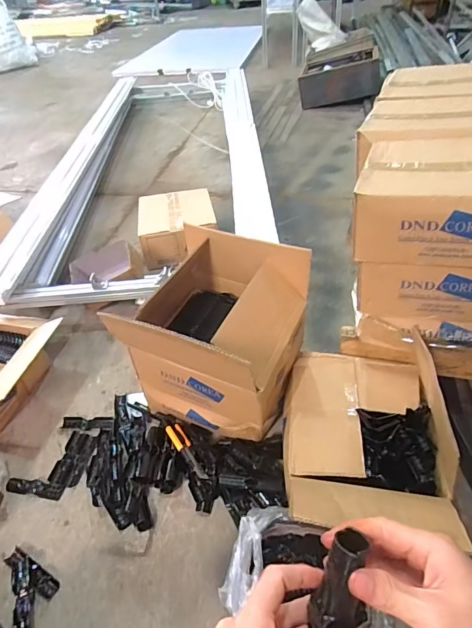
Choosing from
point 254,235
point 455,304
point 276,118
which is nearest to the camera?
point 455,304

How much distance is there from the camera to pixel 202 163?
220.6 centimetres

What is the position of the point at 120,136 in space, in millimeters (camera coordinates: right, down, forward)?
(-675, -1037, 2459)

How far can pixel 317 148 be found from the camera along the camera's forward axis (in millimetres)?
2201

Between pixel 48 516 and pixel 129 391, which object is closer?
pixel 48 516

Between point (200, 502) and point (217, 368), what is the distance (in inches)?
12.53

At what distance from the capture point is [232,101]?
2.321 m

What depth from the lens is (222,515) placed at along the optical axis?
853 mm

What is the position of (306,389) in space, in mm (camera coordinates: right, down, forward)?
(155, 165, 924)

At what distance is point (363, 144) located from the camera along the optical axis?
94.1cm

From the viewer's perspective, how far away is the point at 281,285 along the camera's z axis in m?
0.897

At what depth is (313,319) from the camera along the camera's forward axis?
51.29 inches

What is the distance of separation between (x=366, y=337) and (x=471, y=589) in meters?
0.702

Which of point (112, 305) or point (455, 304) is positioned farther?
point (112, 305)

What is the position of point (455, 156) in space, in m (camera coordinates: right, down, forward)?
(0.418, -0.300, 0.800)

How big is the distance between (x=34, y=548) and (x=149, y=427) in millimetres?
322

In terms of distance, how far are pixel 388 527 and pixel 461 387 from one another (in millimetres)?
813

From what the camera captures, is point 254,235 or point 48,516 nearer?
point 48,516

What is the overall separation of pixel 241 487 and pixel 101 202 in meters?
1.477

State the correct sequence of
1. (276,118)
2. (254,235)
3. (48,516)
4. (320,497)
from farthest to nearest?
(276,118)
(254,235)
(48,516)
(320,497)

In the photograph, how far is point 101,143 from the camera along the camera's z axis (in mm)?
2083

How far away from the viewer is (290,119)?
8.251 ft

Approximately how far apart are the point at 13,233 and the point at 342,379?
44.54 inches
